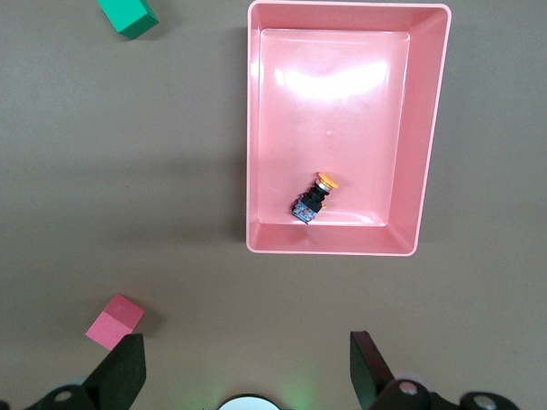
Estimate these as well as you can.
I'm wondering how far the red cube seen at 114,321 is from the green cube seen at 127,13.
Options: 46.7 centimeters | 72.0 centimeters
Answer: 46.7 centimeters
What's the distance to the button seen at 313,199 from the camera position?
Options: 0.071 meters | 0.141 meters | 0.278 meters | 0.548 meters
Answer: 0.548 meters
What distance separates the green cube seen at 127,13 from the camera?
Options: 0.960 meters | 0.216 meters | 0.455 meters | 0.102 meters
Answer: 0.455 meters
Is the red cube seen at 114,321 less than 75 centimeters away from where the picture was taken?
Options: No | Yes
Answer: Yes
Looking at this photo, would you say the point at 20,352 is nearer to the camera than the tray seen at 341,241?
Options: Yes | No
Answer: No
